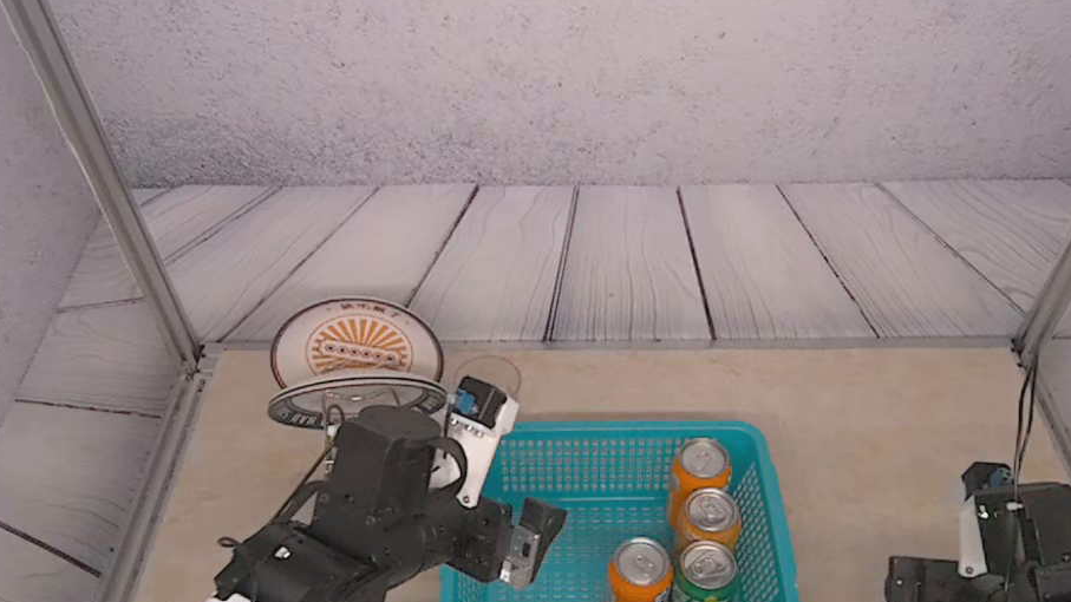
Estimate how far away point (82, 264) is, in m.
1.02
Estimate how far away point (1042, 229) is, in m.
1.13
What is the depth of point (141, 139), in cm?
103.1
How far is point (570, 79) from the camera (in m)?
0.98
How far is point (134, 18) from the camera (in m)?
0.93
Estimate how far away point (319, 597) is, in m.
0.52
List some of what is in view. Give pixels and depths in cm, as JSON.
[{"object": "upright plate with sunburst", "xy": [321, 335], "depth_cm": 103.4}]
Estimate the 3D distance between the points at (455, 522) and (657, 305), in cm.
63.7
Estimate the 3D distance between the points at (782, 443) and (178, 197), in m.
0.81
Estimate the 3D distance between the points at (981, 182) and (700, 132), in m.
0.35
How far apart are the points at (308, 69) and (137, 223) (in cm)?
31.3
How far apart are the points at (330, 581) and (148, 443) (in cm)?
78.1
